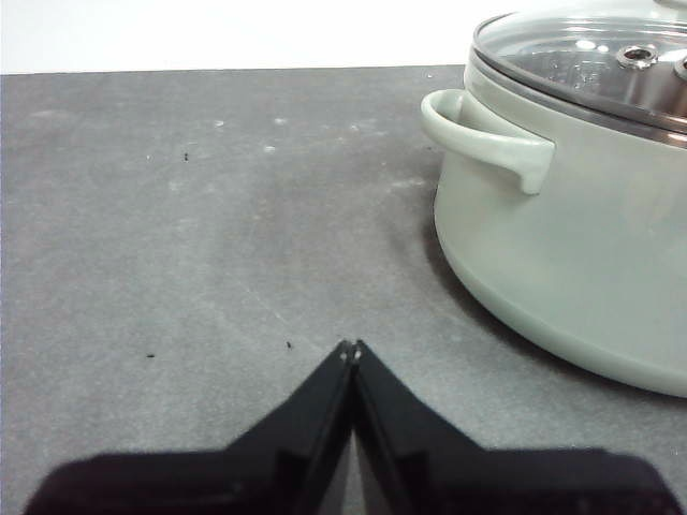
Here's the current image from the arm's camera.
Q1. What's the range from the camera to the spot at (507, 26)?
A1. I'd say 30.2 cm.

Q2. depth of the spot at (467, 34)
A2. It's 71.4 cm away.

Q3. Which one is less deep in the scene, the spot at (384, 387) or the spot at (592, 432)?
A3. Closer: the spot at (384, 387)

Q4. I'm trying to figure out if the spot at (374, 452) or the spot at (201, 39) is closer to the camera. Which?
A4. The spot at (374, 452) is nearer the lens.

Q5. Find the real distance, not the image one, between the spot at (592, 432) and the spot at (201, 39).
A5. Somewhere around 65.8 cm.

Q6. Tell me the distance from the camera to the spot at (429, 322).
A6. I'd estimate 28.7 cm.

